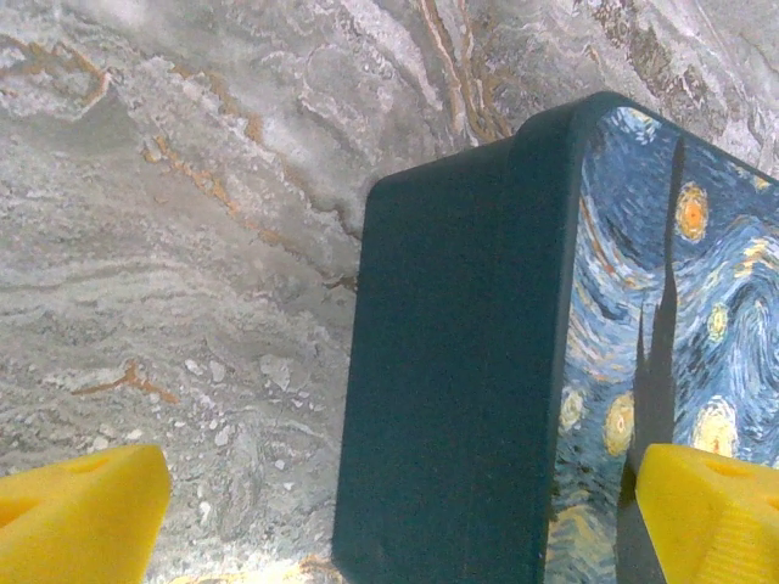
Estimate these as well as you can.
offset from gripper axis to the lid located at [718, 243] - Right 2.8 inches / up 1.4 inches
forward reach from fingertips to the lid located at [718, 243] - 1.2 inches
